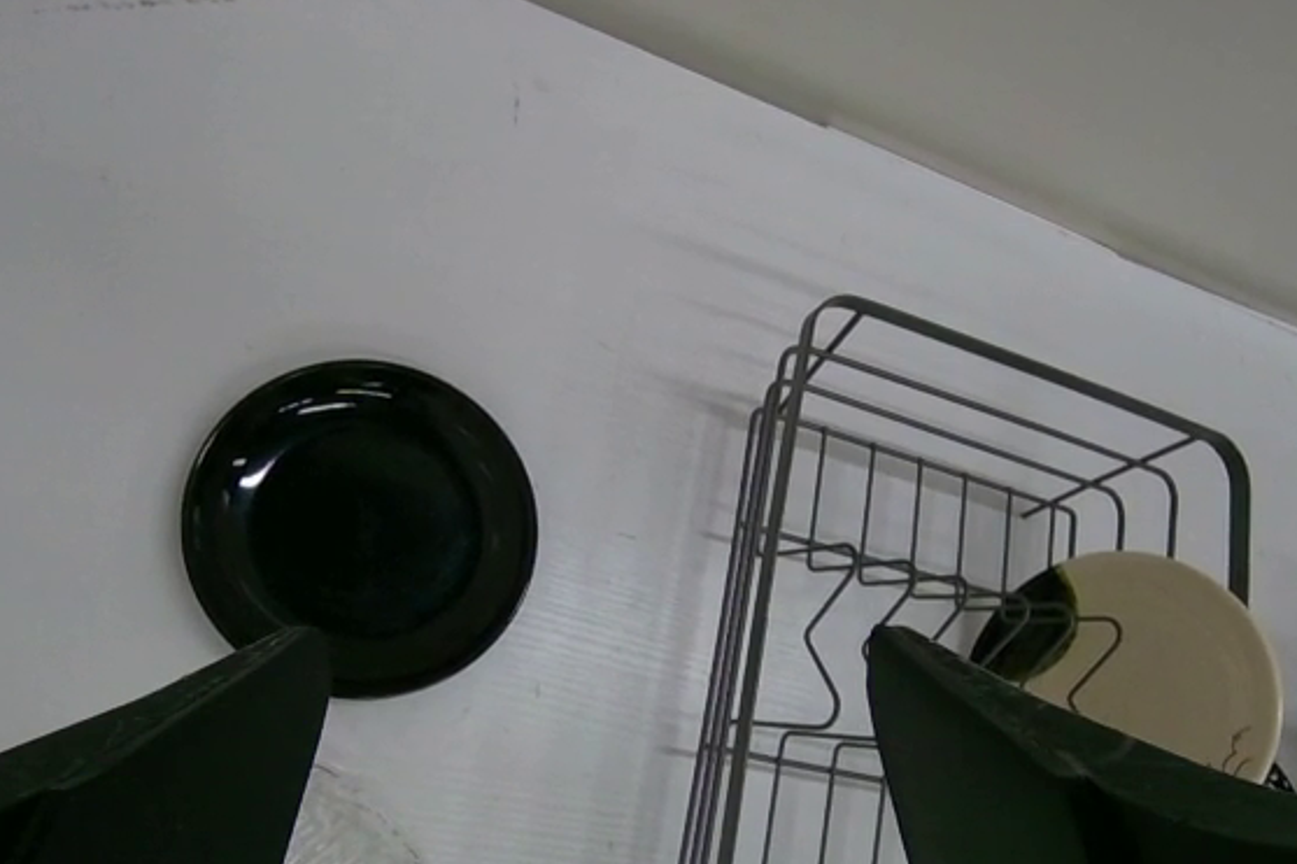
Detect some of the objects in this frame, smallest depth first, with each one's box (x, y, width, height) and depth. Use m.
black plate: [182, 361, 356, 335]; 0.408 m
beige plate: [1025, 552, 258, 230]; 0.424 m

